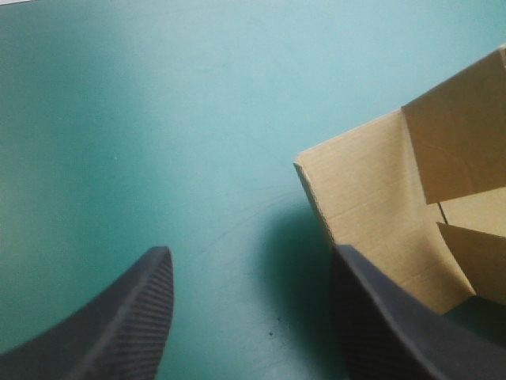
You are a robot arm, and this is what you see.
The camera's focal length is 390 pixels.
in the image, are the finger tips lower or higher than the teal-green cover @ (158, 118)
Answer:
lower
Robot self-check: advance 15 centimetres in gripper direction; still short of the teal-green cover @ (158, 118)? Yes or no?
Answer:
yes
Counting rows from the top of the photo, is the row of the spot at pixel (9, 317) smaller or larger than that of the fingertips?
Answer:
larger
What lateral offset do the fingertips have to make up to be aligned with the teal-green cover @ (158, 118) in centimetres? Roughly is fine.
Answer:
left 9 centimetres
